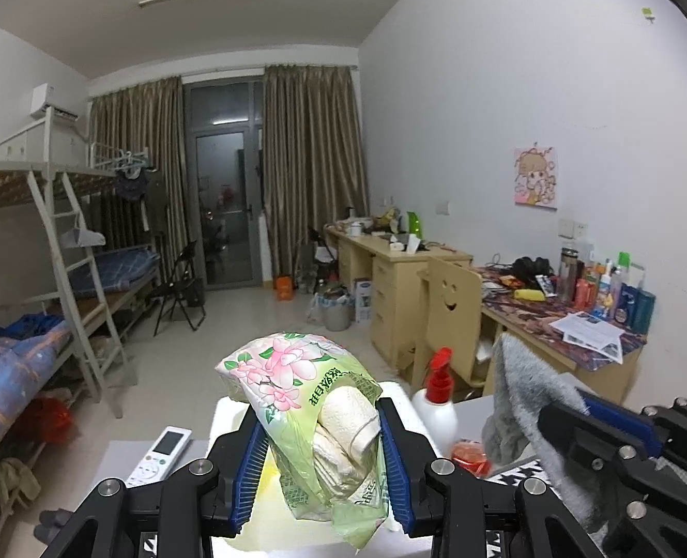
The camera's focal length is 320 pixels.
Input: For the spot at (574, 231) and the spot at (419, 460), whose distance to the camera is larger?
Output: spot at (574, 231)
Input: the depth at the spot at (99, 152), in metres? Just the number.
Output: 2.72
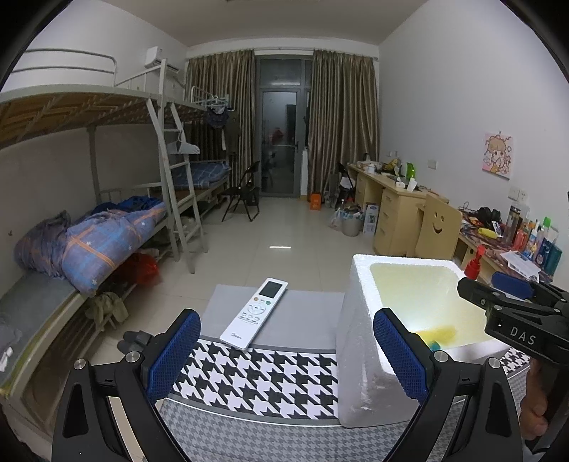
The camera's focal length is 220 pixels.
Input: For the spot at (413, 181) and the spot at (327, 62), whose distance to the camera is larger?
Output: spot at (327, 62)
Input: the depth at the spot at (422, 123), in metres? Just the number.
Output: 1.80
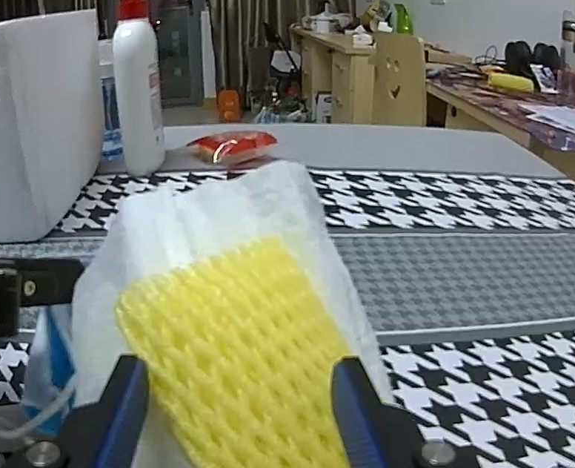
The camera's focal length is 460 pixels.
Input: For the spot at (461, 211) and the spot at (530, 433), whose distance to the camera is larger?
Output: spot at (461, 211)
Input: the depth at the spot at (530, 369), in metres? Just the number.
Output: 0.20
